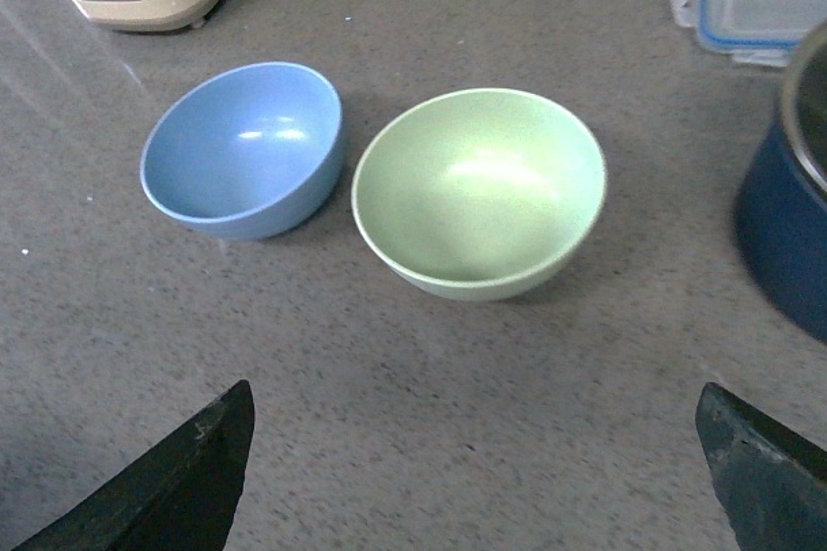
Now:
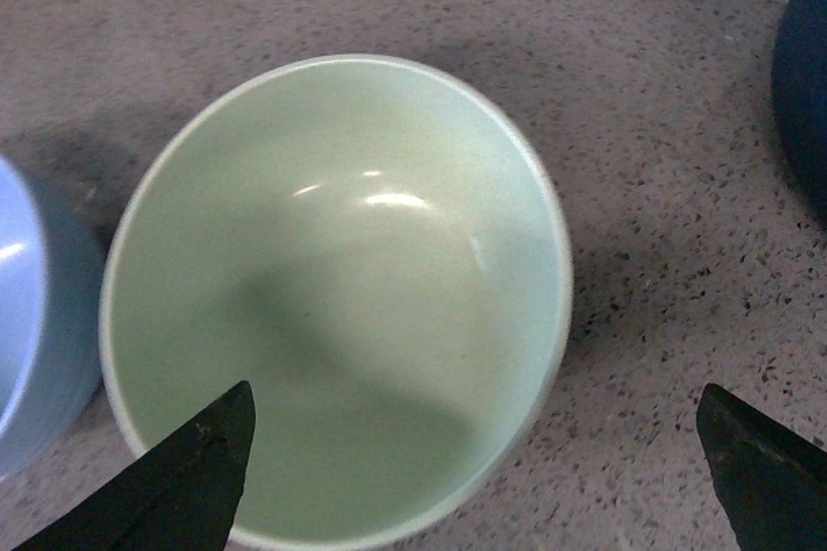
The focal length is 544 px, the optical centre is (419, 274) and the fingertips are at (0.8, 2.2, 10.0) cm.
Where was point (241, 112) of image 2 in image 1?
[458, 102]
